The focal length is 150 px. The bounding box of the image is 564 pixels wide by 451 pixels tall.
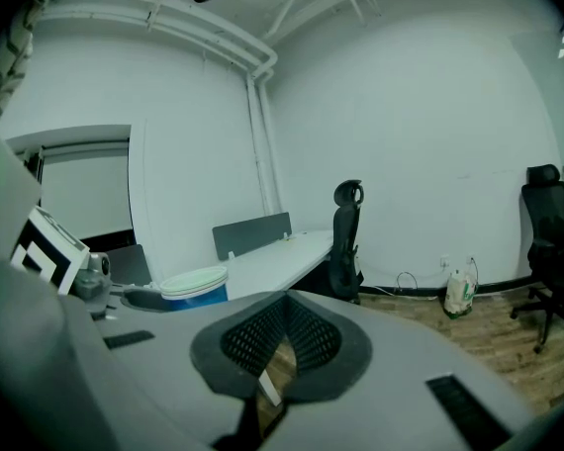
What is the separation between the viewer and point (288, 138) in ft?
5.116

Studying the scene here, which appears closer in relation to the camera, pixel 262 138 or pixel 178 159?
pixel 178 159

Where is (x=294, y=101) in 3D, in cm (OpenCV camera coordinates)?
(13.3, -142.9, 142.8)

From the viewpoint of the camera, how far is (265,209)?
4.806 ft

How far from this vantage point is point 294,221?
1700 millimetres

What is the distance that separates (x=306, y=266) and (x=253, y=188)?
0.969m

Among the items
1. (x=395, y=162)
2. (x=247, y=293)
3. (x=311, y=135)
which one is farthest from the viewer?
(x=311, y=135)

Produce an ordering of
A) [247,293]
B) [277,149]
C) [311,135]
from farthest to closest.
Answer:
[277,149] → [311,135] → [247,293]

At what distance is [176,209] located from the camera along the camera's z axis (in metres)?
0.887

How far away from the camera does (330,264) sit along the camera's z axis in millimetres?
921

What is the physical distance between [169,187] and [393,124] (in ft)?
5.914

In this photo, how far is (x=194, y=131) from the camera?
38.69 inches

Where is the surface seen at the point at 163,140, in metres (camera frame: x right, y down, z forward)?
(-0.830, -0.579, 0.811)

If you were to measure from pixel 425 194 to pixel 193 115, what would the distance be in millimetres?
2011

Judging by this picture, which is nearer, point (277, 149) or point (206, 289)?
point (206, 289)

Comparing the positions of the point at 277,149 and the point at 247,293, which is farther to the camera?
the point at 277,149

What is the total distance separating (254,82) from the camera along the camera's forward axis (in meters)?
1.461

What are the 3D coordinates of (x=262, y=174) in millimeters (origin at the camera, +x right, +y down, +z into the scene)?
(-192, -501, 1433)

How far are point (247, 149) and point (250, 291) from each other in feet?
4.328

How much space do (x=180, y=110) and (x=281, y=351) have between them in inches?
79.29

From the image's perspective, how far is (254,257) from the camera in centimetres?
99.8

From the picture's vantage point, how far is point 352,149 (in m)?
1.207

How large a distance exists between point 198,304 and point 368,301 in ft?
5.358
